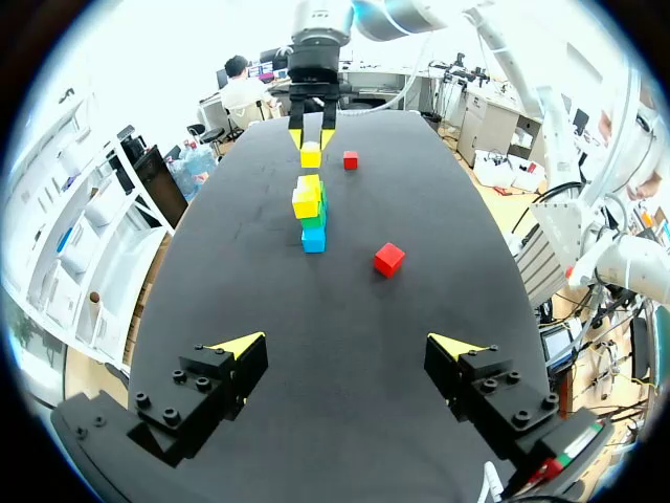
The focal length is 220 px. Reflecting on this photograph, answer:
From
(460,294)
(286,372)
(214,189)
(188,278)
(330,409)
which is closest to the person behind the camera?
(330,409)

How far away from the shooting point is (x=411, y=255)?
0.33 metres

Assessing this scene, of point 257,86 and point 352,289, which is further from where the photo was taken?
point 257,86

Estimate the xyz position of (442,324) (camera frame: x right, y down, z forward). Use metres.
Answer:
(0.127, 0.088, 0.259)

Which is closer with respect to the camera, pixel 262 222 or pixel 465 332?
pixel 465 332

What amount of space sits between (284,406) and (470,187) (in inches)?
21.11

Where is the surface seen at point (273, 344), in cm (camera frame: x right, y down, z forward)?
(-9.1, 11.2, 25.6)

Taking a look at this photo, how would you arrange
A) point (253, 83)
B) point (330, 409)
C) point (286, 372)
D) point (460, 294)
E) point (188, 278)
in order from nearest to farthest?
1. point (330, 409)
2. point (286, 372)
3. point (460, 294)
4. point (188, 278)
5. point (253, 83)

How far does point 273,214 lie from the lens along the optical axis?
1.296 feet

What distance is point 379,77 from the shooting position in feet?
6.91

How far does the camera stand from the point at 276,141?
1.954 ft

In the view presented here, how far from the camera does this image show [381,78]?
2123mm

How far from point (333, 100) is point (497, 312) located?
40.2 centimetres

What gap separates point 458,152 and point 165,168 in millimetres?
2872

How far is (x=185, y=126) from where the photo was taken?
1800mm

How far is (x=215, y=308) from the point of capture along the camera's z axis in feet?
0.94

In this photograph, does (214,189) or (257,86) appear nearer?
(214,189)

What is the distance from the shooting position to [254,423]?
0.19 metres

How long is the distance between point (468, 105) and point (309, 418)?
8.029ft

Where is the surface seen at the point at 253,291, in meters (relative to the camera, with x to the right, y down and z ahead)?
(-0.133, 0.052, 0.301)

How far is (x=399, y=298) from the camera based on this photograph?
287mm

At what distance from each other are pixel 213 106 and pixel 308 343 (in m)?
3.23
